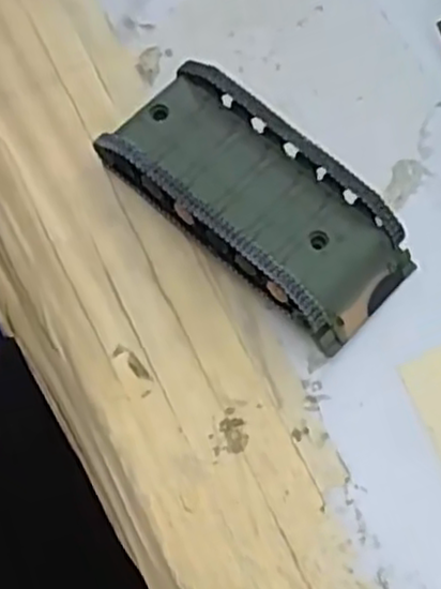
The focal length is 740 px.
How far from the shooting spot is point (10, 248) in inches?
10.05

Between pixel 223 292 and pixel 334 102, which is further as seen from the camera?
pixel 334 102

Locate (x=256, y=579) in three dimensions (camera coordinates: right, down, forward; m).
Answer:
(0.010, 0.082, 0.205)

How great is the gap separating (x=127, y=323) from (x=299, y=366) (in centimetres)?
5.5

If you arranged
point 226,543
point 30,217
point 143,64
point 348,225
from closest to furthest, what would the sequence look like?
1. point 226,543
2. point 348,225
3. point 30,217
4. point 143,64

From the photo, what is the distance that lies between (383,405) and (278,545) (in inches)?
2.10

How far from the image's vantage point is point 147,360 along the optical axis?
0.764 feet

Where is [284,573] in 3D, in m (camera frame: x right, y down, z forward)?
(0.018, 0.081, 0.205)

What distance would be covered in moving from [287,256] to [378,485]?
0.074 m

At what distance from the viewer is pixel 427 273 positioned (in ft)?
0.779

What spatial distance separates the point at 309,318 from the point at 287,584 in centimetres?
7.8

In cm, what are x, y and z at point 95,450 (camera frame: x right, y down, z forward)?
(-3.9, 4.9, 23.3)

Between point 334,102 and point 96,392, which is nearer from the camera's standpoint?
point 96,392

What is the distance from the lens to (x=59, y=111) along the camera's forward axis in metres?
0.264

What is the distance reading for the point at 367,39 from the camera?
27.9 cm

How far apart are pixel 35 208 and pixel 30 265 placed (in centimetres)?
1.8

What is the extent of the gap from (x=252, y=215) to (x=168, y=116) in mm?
44

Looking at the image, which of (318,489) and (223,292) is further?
(223,292)

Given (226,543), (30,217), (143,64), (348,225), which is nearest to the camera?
(226,543)

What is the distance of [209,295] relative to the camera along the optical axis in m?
0.240

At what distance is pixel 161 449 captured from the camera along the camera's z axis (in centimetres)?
22.2

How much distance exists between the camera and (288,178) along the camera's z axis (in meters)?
0.239

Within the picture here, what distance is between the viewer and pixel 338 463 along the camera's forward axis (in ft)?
0.709
